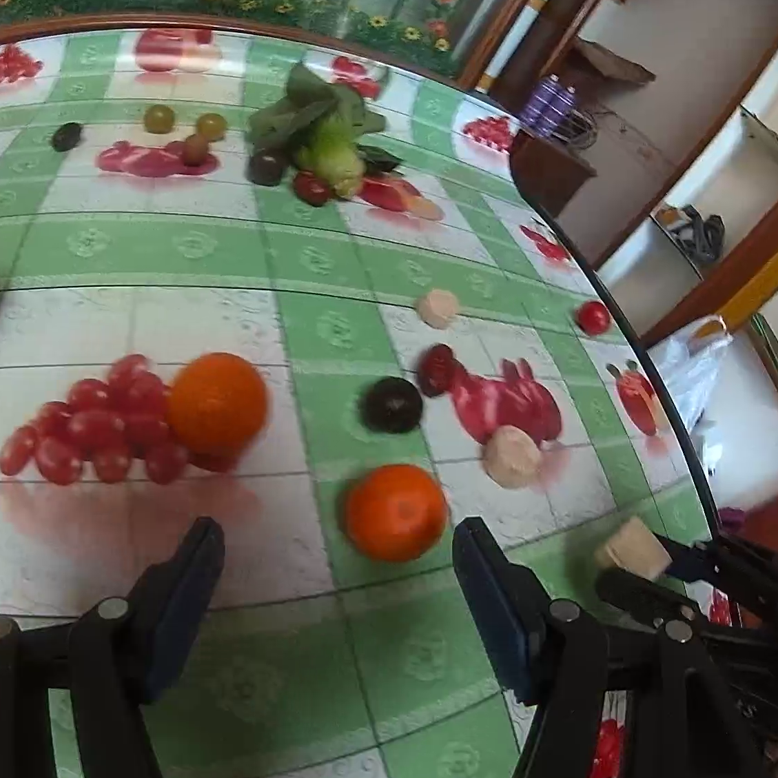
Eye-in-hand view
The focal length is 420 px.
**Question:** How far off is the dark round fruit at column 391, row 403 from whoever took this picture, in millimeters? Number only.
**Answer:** 168

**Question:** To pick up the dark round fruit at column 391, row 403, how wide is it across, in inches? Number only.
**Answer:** 1

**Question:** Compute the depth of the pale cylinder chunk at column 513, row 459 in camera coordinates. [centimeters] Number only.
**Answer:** 18

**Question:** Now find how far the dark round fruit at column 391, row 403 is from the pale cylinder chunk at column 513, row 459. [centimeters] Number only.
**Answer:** 7

